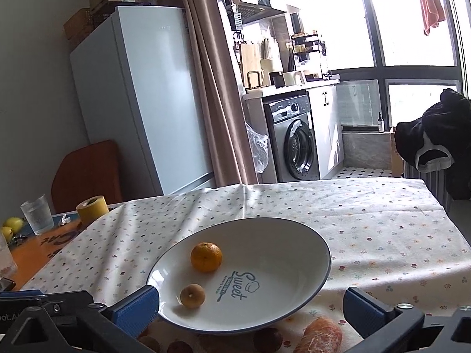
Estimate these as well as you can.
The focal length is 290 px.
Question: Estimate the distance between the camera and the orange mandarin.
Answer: 0.349 meters

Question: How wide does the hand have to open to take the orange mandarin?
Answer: 0.041 meters

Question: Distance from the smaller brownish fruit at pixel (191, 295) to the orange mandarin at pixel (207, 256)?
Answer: 0.067 meters

